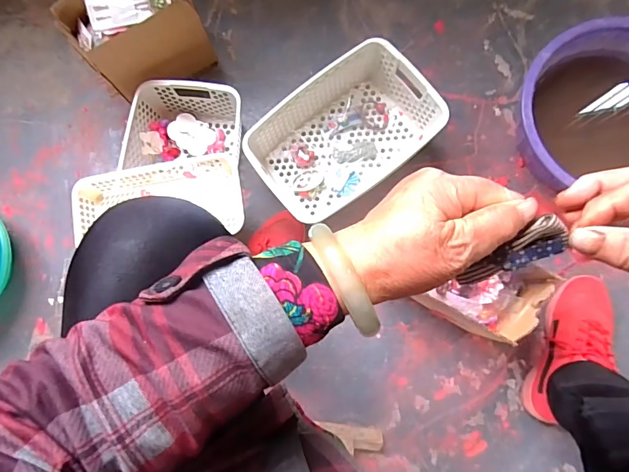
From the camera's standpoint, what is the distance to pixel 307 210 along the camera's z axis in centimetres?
74.8

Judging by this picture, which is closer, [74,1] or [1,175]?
[74,1]

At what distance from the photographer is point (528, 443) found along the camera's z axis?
706mm

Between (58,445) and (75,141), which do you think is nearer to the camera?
(58,445)

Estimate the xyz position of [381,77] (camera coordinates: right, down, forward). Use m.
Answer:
(0.116, -0.282, 0.758)

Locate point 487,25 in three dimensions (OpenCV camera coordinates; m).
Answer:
(0.324, -0.397, 0.822)

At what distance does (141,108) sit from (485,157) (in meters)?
0.619

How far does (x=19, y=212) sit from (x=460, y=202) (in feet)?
2.799

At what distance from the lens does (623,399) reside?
509 millimetres

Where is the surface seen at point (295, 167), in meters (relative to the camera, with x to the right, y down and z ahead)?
(-0.037, -0.124, 0.760)

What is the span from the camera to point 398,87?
2.417 feet

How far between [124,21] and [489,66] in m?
0.647

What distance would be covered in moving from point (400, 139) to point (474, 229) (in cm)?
56.7

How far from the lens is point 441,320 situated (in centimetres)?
73.8

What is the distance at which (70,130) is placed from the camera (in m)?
0.799

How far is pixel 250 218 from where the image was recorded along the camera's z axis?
0.749m

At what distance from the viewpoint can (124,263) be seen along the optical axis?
27.0 centimetres

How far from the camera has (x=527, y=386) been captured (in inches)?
28.11

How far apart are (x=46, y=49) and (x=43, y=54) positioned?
1.2 cm

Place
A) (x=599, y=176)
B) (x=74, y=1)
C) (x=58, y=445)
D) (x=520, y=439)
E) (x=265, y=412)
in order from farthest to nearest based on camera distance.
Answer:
1. (x=520, y=439)
2. (x=74, y=1)
3. (x=265, y=412)
4. (x=599, y=176)
5. (x=58, y=445)

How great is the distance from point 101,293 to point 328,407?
52.9 cm

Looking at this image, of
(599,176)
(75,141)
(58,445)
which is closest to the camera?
(58,445)

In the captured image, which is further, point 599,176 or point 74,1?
point 74,1
